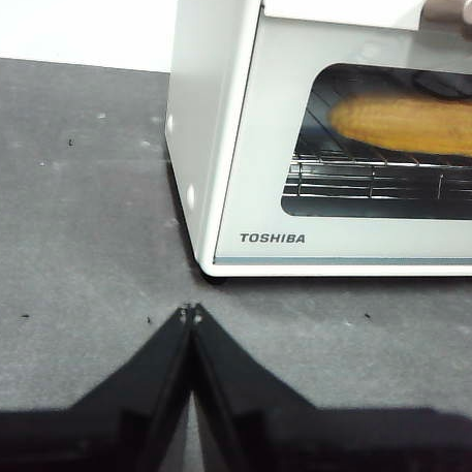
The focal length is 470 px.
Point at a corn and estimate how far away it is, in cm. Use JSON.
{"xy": [426, 125], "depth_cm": 25.4}
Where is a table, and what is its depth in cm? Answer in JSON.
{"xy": [6, 213], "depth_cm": 35.9}
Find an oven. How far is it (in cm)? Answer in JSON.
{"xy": [234, 109], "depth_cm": 22.8}
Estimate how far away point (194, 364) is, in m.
0.110
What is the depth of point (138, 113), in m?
0.558
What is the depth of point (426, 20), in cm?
21.3
